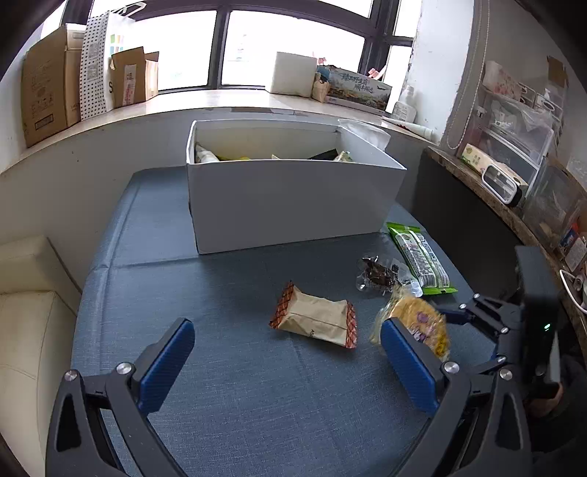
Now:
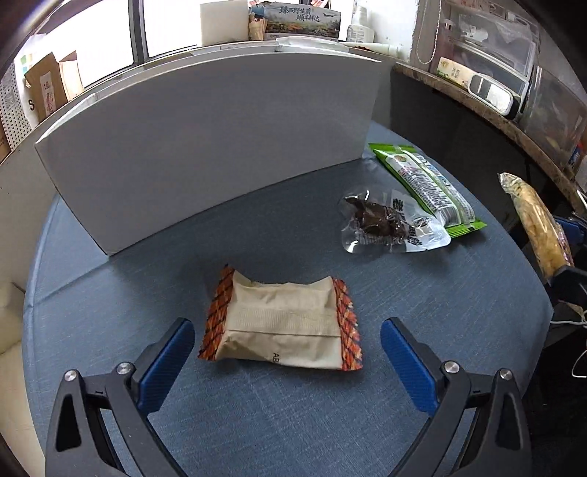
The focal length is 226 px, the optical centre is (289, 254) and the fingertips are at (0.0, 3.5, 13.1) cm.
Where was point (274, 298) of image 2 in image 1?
[316, 302]
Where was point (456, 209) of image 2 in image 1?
[434, 277]
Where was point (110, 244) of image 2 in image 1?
[204, 247]
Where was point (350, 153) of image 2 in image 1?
[372, 227]
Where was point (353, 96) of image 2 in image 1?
[384, 181]
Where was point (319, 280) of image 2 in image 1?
[339, 300]
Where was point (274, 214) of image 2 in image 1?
[318, 258]
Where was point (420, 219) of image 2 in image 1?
[407, 280]
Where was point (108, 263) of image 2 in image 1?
[198, 258]
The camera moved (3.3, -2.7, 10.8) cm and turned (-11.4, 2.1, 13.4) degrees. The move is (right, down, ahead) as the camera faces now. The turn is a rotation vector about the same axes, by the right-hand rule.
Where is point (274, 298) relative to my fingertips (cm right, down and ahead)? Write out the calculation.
Match in image 1: (316, 302)
Lens distortion: small
Without the rotation = (316, 302) rotated by (11.4, -2.1, -13.4) degrees = (312, 250)
Disparity in y = 250 - 298 = -48 px
Pixels from centre = 250 - 254 = -4 px
Depth = (focal length * move down - pixels from centre * move ahead) / disparity = (226 * (-2.7) - (-4) * 10.8) / (-48) = (-610.2 - (-43.2)) / (-48) = -567 / (-48) = 11.8 cm
Right of the camera = (x - centre x) * depth / focal length = (274 - 289) * 11.8 / 226 = -0.8 cm
Down from the camera = (y - centre y) * depth / focal length = (298 - 254) * 11.8 / 226 = 2.3 cm
From the fingertips = (right, down, depth) - fingertips = (-0.8, 2.3, 11.8) - (0.0, 3.5, 13.1) = (-0.8, -1.2, -1.3) cm
Between the fingers? maybe
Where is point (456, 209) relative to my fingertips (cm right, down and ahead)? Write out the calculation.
Match in image 1: (434, 277)
Lens distortion: too large to triangulate
Depth ≈ 17.5 cm
Right of the camera ≈ 16.4 cm
Down from the camera ≈ -4.4 cm
From the fingertips = (right, down, depth) - fingertips = (16.4, -4.4, 17.5) - (0.0, 3.5, 13.1) = (16.4, -7.9, 4.4) cm
Between the fingers? no
